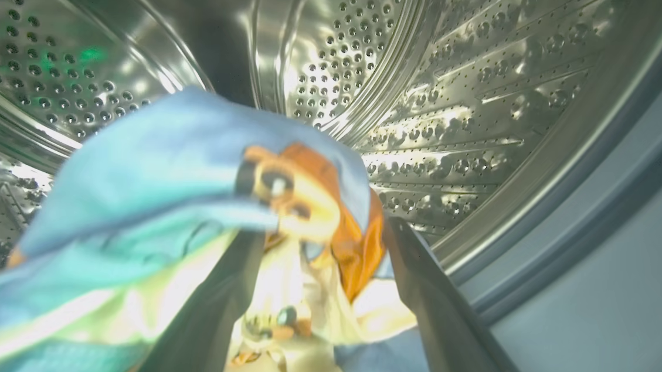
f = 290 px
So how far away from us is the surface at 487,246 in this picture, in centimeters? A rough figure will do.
It's about 14 centimeters away.
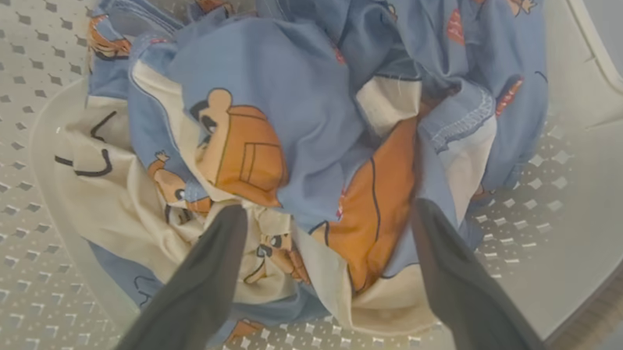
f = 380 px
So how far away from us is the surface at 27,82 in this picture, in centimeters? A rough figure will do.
It's about 20 centimeters away.
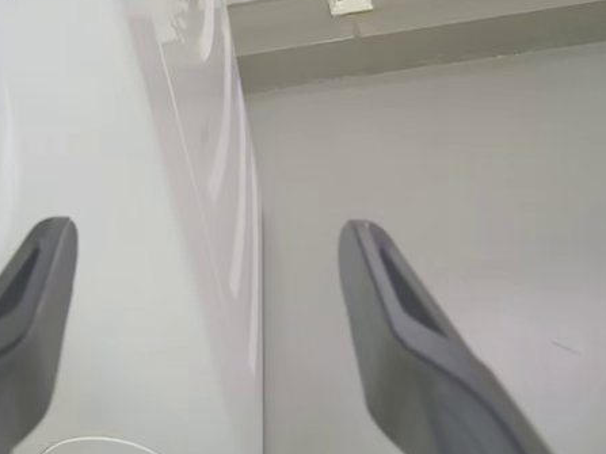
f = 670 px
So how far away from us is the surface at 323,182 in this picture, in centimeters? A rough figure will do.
It's about 94 centimeters away.
